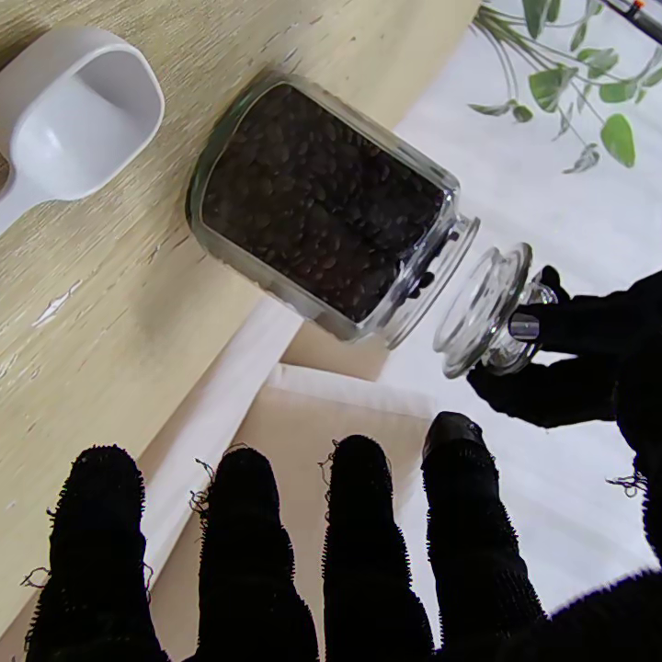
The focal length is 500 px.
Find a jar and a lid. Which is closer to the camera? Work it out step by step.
Jar: at (321, 205), depth ≈ 25.2 cm
Lid: at (472, 338), depth ≈ 29.4 cm
Depths: 25.2 < 29.4
Closer: jar
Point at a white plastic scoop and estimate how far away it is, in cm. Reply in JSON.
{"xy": [75, 97], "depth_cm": 14.5}
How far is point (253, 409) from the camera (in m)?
0.593
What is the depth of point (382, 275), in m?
0.260
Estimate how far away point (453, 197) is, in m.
0.269
